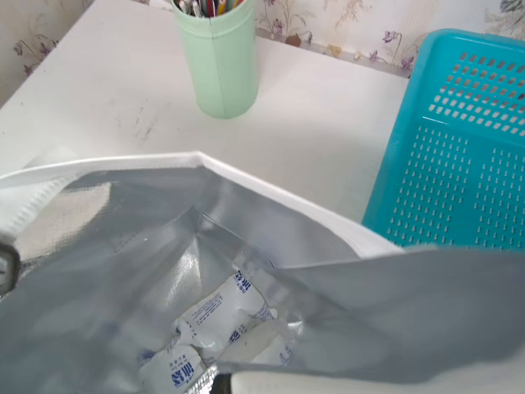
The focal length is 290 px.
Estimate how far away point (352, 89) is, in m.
0.469
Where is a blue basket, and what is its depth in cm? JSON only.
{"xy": [505, 169], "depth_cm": 39.1}
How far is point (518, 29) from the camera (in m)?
0.393
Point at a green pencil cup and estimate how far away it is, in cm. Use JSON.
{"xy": [218, 39], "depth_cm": 35.1}
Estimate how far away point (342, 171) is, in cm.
41.8
